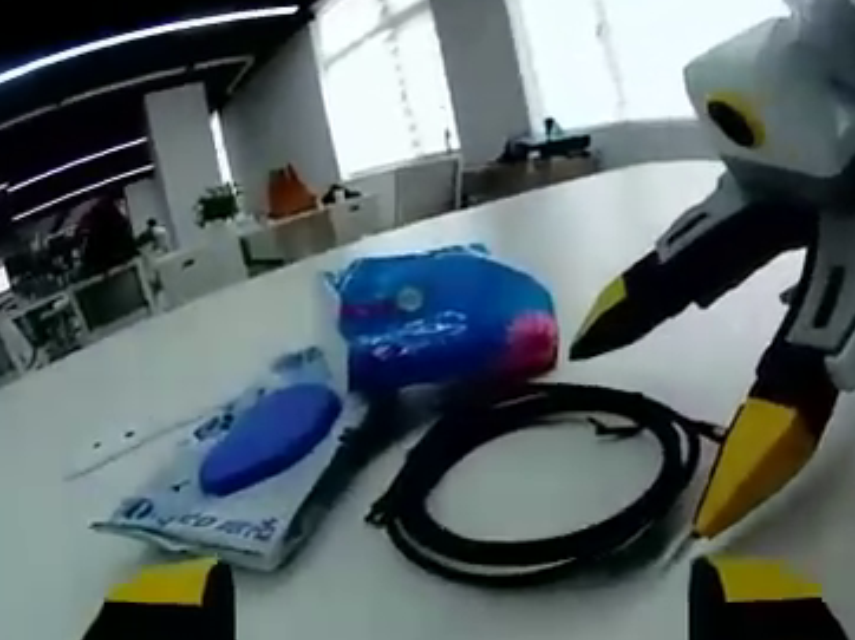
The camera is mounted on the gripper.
<question>Length of the blue puffy packet @ [447, 312] (longest side), in centimeters?</question>
<answer>13.0 cm.</answer>
